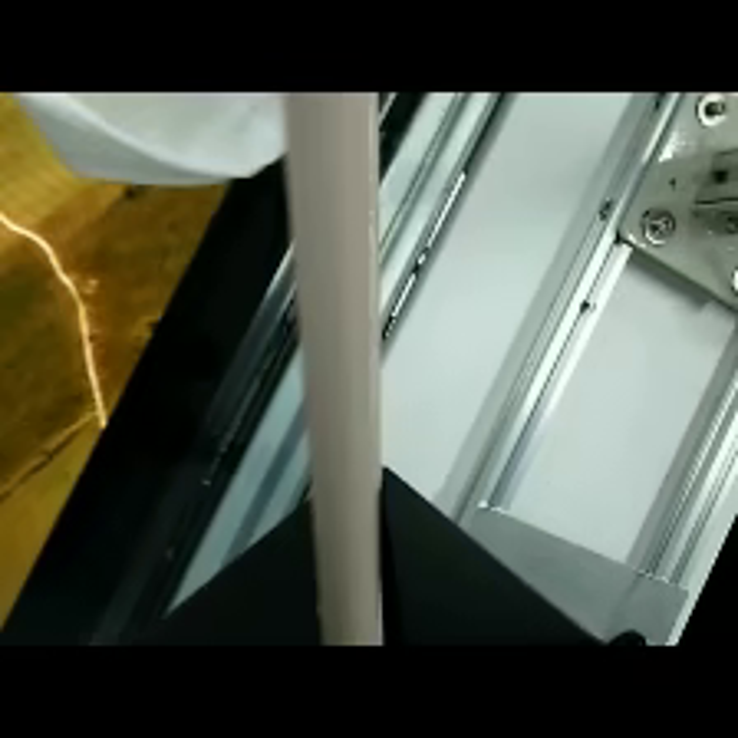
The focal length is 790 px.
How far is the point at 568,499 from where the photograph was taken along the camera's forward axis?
435 mm

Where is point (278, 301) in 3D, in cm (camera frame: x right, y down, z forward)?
(-3.2, -3.9, 38.7)

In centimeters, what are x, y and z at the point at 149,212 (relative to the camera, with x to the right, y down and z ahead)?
(-9.0, -7.8, 36.7)

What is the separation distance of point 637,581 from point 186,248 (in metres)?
0.302

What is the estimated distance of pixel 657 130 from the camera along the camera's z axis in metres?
0.413

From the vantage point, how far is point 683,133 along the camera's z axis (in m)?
0.412

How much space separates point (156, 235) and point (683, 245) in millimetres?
271

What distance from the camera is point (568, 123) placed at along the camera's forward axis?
41.4cm

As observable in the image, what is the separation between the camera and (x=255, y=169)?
343 mm

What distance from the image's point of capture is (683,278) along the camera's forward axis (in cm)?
42.7

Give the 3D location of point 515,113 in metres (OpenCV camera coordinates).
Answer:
(0.088, -0.138, 0.406)

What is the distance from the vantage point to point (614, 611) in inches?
17.16

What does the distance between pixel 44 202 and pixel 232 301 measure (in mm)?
95

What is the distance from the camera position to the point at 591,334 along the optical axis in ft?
1.405

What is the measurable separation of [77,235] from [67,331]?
44mm

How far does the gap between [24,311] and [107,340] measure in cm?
3.8

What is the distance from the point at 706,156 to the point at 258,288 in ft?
0.803

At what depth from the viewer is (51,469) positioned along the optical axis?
367 mm
